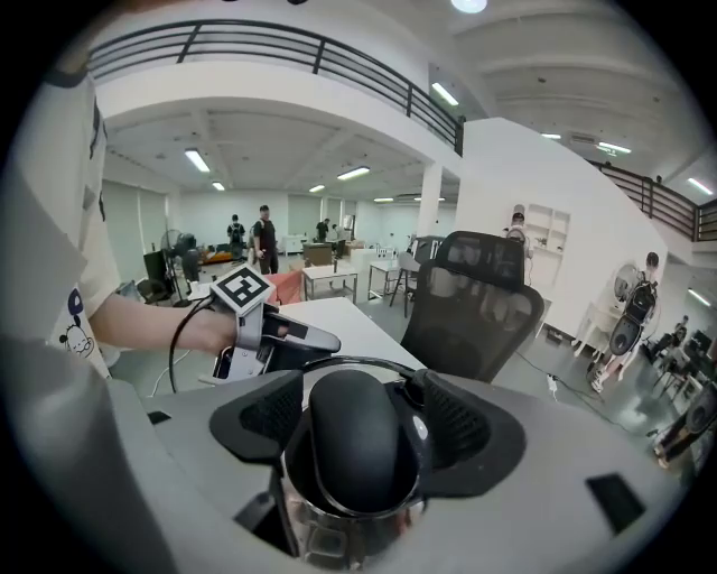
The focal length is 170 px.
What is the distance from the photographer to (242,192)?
4.320 m

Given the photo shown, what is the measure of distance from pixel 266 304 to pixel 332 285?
8.237 feet

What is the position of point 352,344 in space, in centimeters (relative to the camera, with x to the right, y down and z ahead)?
(-4.0, 18.5, 55.4)

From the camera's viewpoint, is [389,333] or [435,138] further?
[435,138]

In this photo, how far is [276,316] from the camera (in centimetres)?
20.0

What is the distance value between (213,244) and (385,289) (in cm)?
552.0

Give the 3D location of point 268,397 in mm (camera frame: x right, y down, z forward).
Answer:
(-38, 43, 55)

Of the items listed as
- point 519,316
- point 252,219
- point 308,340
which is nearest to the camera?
point 308,340

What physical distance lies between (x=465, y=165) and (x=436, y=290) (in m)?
3.594

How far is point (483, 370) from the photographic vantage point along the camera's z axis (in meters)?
0.526

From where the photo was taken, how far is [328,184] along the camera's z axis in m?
4.814

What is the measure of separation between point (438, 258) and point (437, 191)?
2681 mm

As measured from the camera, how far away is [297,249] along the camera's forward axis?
5309 mm

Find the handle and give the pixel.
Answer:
(357, 450)

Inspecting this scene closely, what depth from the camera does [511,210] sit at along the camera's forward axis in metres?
2.144

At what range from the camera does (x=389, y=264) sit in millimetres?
2756

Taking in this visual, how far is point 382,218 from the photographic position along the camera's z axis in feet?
18.264

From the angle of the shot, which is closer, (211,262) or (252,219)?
(211,262)
